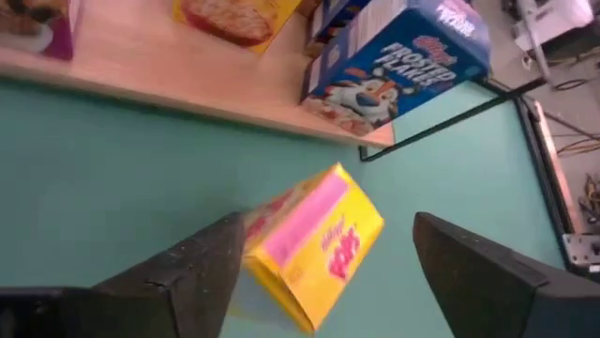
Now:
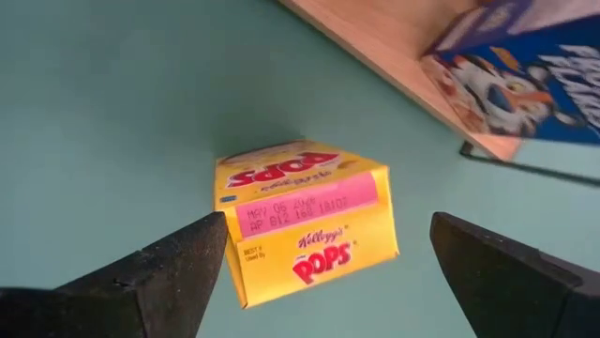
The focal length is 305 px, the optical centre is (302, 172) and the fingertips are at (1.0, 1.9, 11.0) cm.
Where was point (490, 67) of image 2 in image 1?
[350, 82]
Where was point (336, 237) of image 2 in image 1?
[342, 226]
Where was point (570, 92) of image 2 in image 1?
[401, 73]
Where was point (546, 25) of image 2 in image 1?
[366, 43]
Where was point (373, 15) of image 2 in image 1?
[251, 91]
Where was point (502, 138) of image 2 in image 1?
[381, 129]
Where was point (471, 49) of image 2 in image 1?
[332, 78]
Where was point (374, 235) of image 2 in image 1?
[363, 210]
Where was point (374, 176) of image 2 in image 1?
[335, 172]
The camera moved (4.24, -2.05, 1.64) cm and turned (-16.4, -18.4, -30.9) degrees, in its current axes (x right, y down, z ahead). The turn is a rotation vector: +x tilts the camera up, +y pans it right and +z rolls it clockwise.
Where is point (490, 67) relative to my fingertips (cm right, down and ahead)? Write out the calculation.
Same point in image 1: (350, 82)
Lens distortion: small
Without the rotation = (350, 82) rotated by (16.4, 18.4, 30.9) degrees = (551, 39)
Disparity in x = 551 - 490 = 61 px
Pixels from centre = 551 - 302 = 249 px
Depth = (focal length * move right - pixels from centre * move ahead) / disparity = (305 * 4.24 - 249 * 1.64) / 61 = (1293.2 - 408.36) / 61 = 884.84 / 61 = 14.5 cm
Right of the camera ≈ 9.1 cm
Down from the camera ≈ -5.0 cm
From the fingertips = (right, down, depth) - fingertips = (9.1, -5.0, 14.5) - (1.0, 1.9, 11.0) = (8.1, -6.9, 3.5) cm
Would closing now pinch that exact spot? no
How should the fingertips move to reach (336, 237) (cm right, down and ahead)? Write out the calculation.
Same point in image 1: (342, 226)
Lens distortion: small
Without the rotation = (342, 226) rotated by (16.4, 18.4, 30.9) degrees = (430, 183)
Disparity in x = 430 - 336 = 94 px
Pixels from centre = 430 - 302 = 128 px
Depth = (focal length * move right - pixels from centre * move ahead) / disparity = (305 * 4.24 - 128 * 1.64) / 94 = (1293.2 - 209.92) / 94 = 1083.28 / 94 = 11.5 cm
Right of the camera = (x - centre x) * depth / focal length = (336 - 302) * 11.5 / 305 = 1.3 cm
Down from the camera = (y - centre y) * depth / focal length = (237 - 172) * 11.5 / 305 = 2.5 cm
From the fingertips = (right, down, depth) - fingertips = (1.3, 2.5, 11.5) - (1.0, 1.9, 11.0) = (0.3, 0.6, 0.5) cm
Would closing now pinch that exact spot? yes
